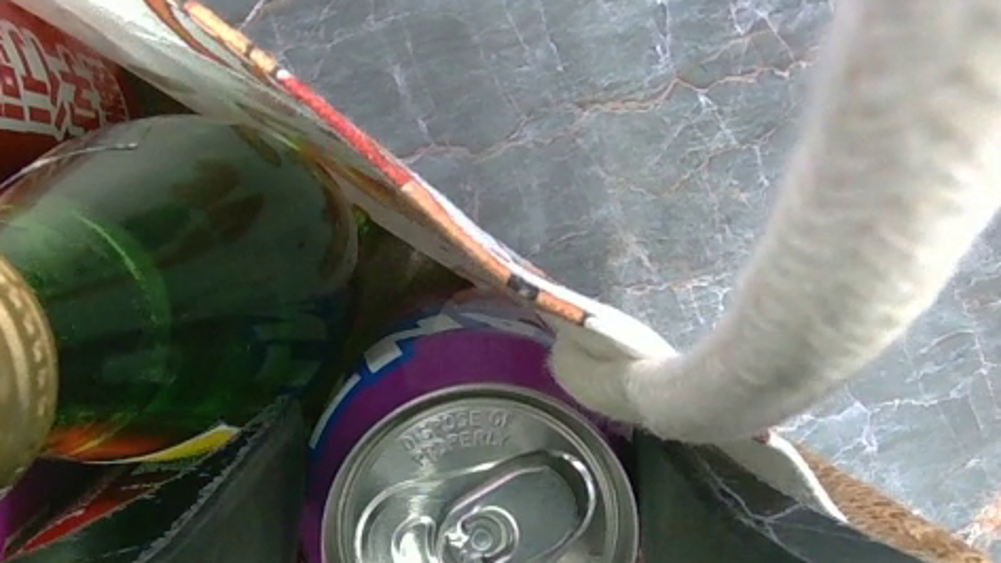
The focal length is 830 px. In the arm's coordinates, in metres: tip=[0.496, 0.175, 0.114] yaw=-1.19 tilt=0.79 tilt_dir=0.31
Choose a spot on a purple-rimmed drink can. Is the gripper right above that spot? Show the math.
Purple-rimmed drink can: pixel (468, 532)
Where the gripper would land: (470, 432)
Gap right in the picture ≈ -0.001 m
Gap up in the picture ≈ -0.014 m
Picture right, in the arm's axes = (cos(yaw), sin(yaw)) = (cos(-1.19), sin(-1.19)) = (0.372, -0.928)
Picture up, in the arm's axes = (-sin(yaw), cos(yaw)) = (0.928, 0.372)
Move = gap right · picture right + gap up · picture up = -0.001 · (0.372, -0.928) + (-0.014) · (0.928, 0.372) = (-0.013, -0.004) m
Goal = tip + move = (0.496, 0.175) + (-0.013, -0.004) = (0.483, 0.171) m
Distance to move = √((-0.013)² + (-0.004)²) = 0.014 m
Lined up (within 0.02 m)? 0.014 < 0.02, so yes
